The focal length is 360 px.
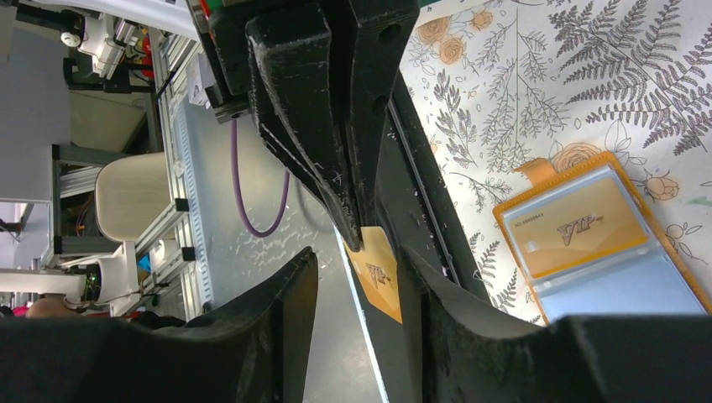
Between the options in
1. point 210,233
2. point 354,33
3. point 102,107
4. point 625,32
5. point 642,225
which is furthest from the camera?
point 102,107

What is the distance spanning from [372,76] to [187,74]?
2.401 feet

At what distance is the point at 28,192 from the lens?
180.3cm

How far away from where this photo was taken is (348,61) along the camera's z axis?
0.387 feet

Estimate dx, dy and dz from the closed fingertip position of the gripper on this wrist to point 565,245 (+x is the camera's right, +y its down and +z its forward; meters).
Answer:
(0.165, 0.014, 0.139)

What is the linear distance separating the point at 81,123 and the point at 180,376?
3096 mm

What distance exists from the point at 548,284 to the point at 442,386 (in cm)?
26.9

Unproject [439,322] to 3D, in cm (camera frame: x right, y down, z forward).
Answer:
(1.5, 2.2, 7.0)

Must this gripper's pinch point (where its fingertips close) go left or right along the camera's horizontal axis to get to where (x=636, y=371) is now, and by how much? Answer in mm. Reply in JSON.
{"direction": "right", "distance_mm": 24}

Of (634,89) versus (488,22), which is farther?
(488,22)

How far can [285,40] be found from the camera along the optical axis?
9.7cm

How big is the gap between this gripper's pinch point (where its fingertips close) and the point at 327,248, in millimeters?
330

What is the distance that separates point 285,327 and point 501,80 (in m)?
0.33

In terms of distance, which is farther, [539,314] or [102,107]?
[102,107]

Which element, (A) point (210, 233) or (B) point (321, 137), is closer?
(B) point (321, 137)

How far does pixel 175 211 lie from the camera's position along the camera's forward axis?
0.74 metres

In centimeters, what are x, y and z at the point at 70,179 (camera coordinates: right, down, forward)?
(-161.6, -14.8, 200.6)

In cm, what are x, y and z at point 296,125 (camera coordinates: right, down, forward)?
(-2.2, -2.8, 12.8)

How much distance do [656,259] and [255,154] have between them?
0.53 m

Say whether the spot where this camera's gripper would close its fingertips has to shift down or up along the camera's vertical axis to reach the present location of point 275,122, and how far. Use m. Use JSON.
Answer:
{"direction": "up", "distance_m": 0.055}

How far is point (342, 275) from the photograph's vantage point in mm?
454

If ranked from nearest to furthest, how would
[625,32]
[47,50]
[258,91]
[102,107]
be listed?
[258,91]
[625,32]
[47,50]
[102,107]

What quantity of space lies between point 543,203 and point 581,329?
302 millimetres

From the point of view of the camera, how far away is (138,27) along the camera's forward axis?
1065 mm

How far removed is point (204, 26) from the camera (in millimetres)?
114

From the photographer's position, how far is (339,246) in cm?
46.1

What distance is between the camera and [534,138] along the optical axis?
319 mm
